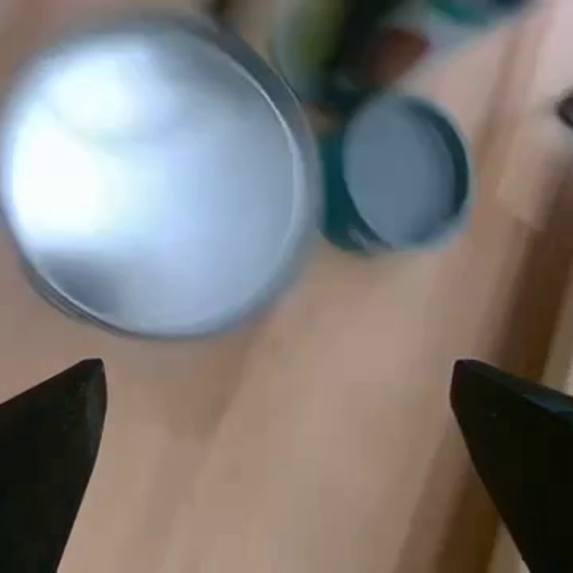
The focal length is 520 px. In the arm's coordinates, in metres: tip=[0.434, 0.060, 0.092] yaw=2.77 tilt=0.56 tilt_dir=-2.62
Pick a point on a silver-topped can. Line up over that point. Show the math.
Silver-topped can: pixel (150, 175)
Going straight down, the gripper lands at: (169, 352)
Offset right in the image ≈ -0.027 m
Offset up in the image ≈ 0.044 m
Image right, in the arm's axes = (cos(yaw), sin(yaw)) = (cos(2.77), sin(2.77)) = (-0.932, 0.363)
Image up, in the arm's axes = (-sin(yaw), cos(yaw)) = (-0.363, -0.932)
Move = offset right · image right + offset up · image up = -0.027 · (-0.932, 0.363) + 0.044 · (-0.363, -0.932) = (0.009, -0.051) m
Goal = tip + move = (0.434, 0.060) + (0.009, -0.051) = (0.443, 0.009) m
Length of the move = √(0.009² + (-0.051)²) = 0.052 m
Already lined up (within 0.02 m)? 0.052 ≥ 0.02, so no
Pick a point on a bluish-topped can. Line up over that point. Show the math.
Bluish-topped can: pixel (401, 166)
Going straight down, the gripper lands at: (169, 352)
Offset right in the image ≈ 0.089 m
Offset up in the image ≈ 0.077 m
Image right, in the arm's axes = (cos(yaw), sin(yaw)) = (cos(2.77), sin(2.77)) = (-0.932, 0.363)
Image up, in the arm's axes = (-sin(yaw), cos(yaw)) = (-0.363, -0.932)
Move = offset right · image right + offset up · image up = 0.089 · (-0.932, 0.363) + 0.077 · (-0.363, -0.932) = (-0.111, -0.039) m
Goal = tip + move = (0.434, 0.060) + (-0.111, -0.039) = (0.323, 0.021) m
Length of the move = √((-0.111)² + (-0.039)²) = 0.118 m
Already lined up (within 0.02 m)? 0.118 ≥ 0.02, so no
